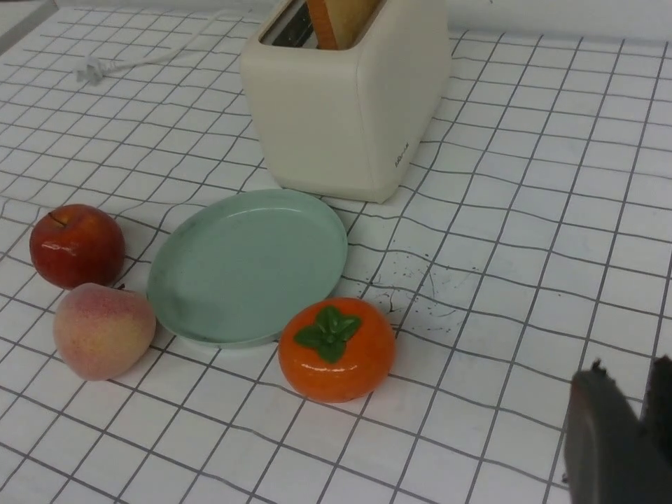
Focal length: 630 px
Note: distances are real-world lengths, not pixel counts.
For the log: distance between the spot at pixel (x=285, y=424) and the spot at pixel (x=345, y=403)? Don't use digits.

Five centimetres

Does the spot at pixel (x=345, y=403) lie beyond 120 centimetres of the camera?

No

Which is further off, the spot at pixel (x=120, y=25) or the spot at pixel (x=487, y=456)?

The spot at pixel (x=120, y=25)

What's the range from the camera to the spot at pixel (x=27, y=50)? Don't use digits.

One hundred seven centimetres

